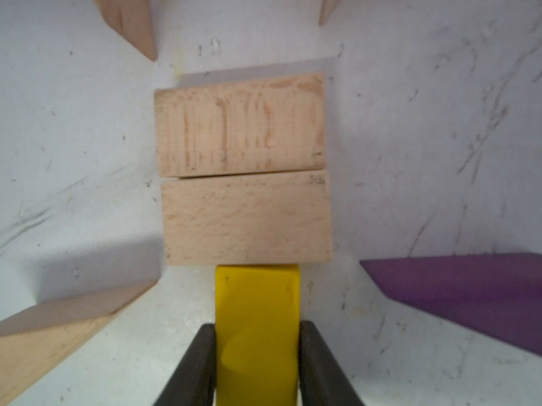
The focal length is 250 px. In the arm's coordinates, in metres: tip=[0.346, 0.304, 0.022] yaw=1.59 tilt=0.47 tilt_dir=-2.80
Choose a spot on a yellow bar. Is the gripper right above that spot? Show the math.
Yellow bar: at (255, 291)
Where the gripper would land: (256, 337)
Error right in the image ≈ 0.001 m
Error up in the image ≈ 0.020 m
Image right, in the arm's axes = (cos(yaw), sin(yaw)) = (cos(1.59), sin(1.59)) = (-0.019, 1.000)
Image up, in the arm's axes = (-sin(yaw), cos(yaw)) = (-1.000, -0.019)
Move = error right × image right + error up × image up = 0.001 × (-0.019, 1.000) + 0.020 × (-1.000, -0.019) = (-0.020, 0.001) m
Goal = tip + move = (0.346, 0.304) + (-0.020, 0.001) = (0.326, 0.305) m
Length of the move = √((-0.020)² + 0.001²) = 0.02002 m
Lined up (within 0.02 m)? 0.02002 ≥ 0.02, so no
